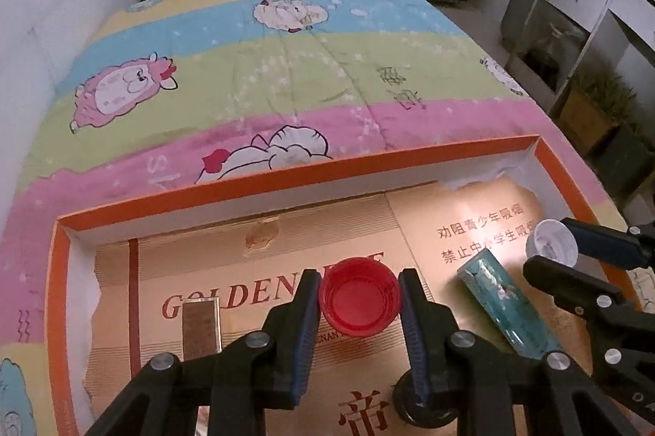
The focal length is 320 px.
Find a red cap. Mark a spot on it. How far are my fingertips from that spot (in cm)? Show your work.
Where the fingertips would meet: pixel (360, 279), depth: about 13.1 cm
Red cap: pixel (360, 291), depth: about 11.6 cm
Forward = object depth - fingertip depth = 11.6 - 13.1 = -1.5 cm
Right of the fingertips: about 0.0 cm
Down from the fingertips: about 0.1 cm
Straight-line distance = sqrt(forward^2 + right^2 + down^2) = sqrt((-1.5)^2 + 0.0^2 + 0.1^2) = 1.5 cm
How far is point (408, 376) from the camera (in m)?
0.12
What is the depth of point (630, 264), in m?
0.12
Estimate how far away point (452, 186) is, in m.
0.19
